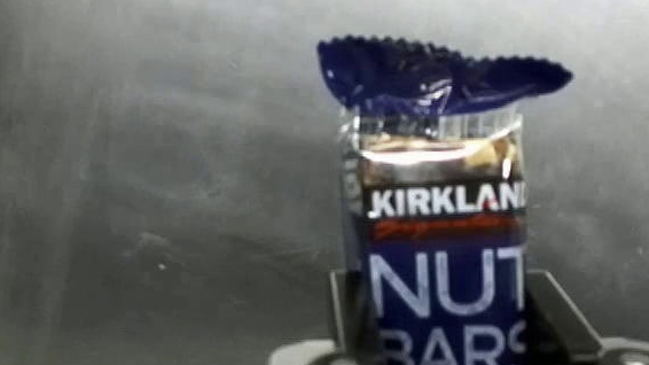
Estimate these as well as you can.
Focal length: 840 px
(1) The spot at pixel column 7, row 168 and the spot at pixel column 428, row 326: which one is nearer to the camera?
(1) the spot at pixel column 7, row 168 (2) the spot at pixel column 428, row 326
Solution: (2) the spot at pixel column 428, row 326
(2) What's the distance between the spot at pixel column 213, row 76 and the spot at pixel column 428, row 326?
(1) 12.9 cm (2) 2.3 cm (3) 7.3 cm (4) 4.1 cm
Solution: (1) 12.9 cm
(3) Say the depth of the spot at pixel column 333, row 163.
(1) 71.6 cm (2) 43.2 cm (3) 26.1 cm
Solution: (3) 26.1 cm
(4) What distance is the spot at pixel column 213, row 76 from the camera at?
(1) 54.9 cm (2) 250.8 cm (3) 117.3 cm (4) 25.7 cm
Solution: (4) 25.7 cm
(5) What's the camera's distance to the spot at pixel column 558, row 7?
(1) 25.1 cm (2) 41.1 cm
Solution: (1) 25.1 cm
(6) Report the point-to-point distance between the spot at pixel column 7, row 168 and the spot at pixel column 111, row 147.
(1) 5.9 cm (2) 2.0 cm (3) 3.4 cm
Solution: (3) 3.4 cm
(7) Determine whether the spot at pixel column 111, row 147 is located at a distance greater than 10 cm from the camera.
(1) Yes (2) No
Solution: (1) Yes
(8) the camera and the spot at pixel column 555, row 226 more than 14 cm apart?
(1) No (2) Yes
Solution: (2) Yes
